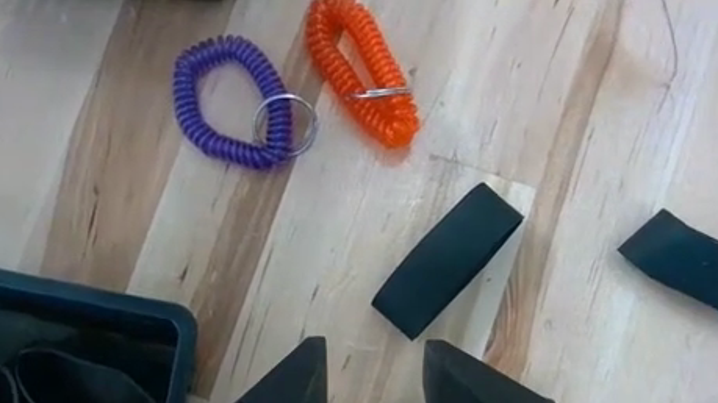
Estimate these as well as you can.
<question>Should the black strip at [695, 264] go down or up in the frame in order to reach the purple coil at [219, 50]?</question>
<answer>up</answer>
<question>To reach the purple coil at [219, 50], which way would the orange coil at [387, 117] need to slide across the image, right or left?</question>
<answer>left</answer>
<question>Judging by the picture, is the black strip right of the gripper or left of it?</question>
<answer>right</answer>
